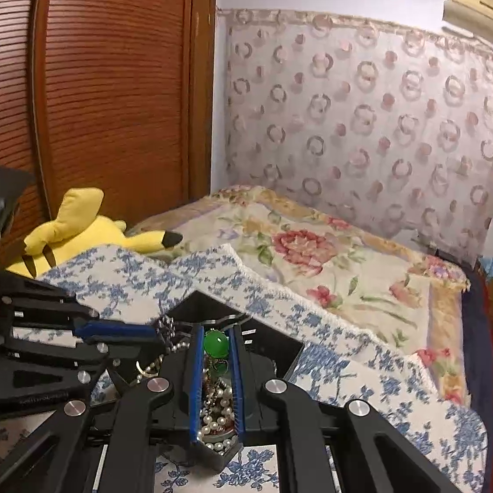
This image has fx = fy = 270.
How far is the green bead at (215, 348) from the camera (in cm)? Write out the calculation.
Physical span ~ 1.3 cm
Edge pixels: (215, 358), (216, 330)
Apparent span = sqrt((216 - 215)**2 + (358 - 330)**2) = 28 px
Depth = focal length * physical span / apparent span = 270 * 1.3 / 28 = 12.5 cm
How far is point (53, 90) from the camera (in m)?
0.601
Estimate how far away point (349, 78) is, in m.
1.323
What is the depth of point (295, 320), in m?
0.687
